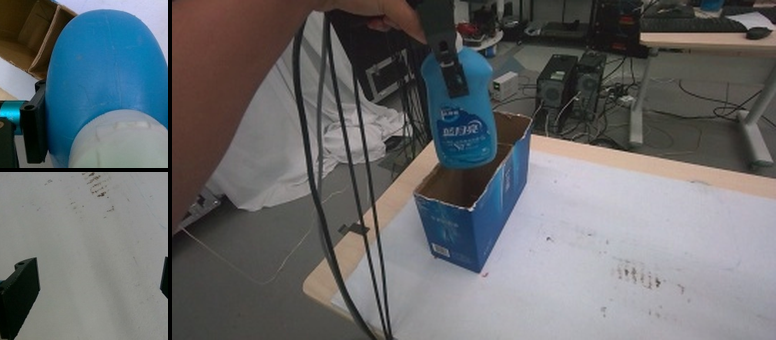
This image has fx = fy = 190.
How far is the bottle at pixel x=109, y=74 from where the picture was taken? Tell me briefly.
77 millimeters from the camera.

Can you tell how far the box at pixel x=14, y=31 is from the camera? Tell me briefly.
Looks like 384 millimeters.

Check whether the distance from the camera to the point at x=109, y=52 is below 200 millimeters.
Yes

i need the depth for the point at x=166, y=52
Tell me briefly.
Approximately 392 millimeters.

